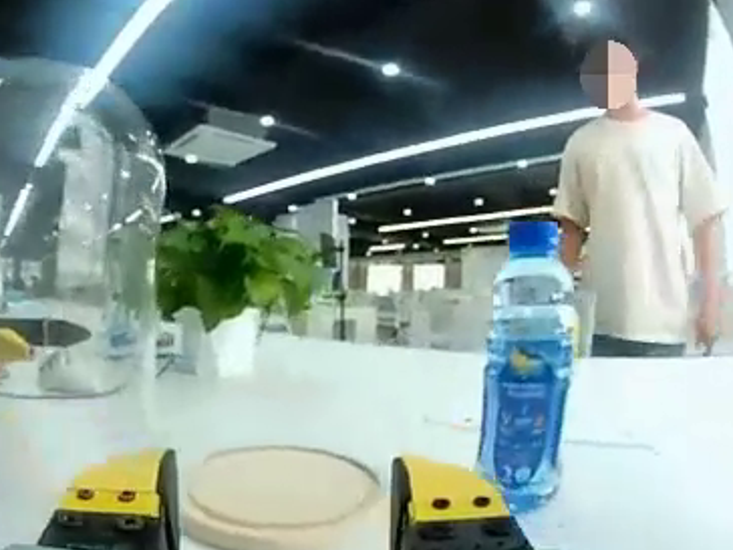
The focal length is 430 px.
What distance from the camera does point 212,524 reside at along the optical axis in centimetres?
22.0

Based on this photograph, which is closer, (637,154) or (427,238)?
(637,154)

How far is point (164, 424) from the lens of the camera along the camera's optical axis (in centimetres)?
43.7

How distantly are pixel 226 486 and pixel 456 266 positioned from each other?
537.5 cm

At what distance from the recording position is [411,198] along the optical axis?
5.580m

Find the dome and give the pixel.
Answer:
[27, 228]

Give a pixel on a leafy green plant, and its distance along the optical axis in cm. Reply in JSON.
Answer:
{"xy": [228, 268], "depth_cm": 68.6}

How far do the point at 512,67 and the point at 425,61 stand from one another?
0.774 metres

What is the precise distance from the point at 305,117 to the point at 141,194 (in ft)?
13.522

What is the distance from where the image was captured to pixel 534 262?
279 mm

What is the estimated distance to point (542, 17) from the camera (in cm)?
259.9

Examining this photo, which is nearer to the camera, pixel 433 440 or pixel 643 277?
pixel 433 440

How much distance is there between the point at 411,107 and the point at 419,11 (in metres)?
1.246

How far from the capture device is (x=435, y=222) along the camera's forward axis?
5588 millimetres

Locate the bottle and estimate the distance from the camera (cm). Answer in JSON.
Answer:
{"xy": [528, 365], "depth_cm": 26.5}

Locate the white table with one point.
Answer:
[711,500]

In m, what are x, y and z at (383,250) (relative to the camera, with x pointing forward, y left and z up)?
(5.696, -0.231, 0.319)

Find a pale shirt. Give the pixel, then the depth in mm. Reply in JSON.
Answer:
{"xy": [639, 228], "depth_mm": 934}

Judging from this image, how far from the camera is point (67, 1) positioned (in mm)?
1952

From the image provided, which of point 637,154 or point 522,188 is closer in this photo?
point 637,154

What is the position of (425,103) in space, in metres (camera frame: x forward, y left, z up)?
(3.770, -0.604, 1.584)

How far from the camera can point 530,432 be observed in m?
0.263
